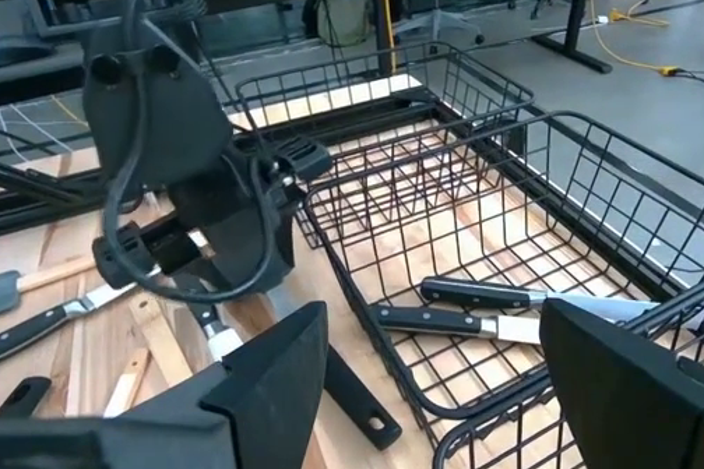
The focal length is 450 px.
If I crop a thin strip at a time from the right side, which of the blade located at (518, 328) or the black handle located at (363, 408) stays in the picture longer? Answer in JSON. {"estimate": "the black handle"}
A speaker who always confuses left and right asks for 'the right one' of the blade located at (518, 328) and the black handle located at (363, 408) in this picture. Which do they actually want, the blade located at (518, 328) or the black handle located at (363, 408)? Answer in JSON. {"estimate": "the black handle"}
